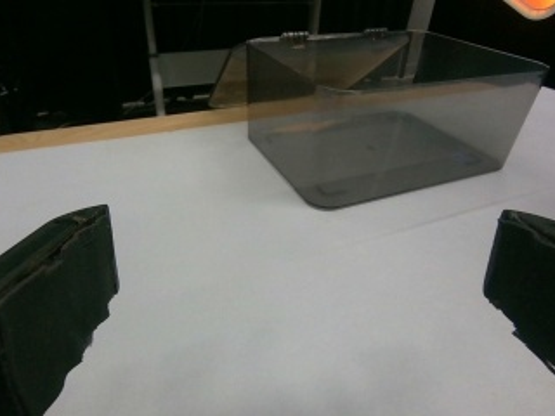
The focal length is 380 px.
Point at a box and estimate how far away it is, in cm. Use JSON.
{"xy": [389, 110], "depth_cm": 27.1}
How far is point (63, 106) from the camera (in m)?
1.709
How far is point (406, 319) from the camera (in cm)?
22.2
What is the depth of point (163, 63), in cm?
166.4
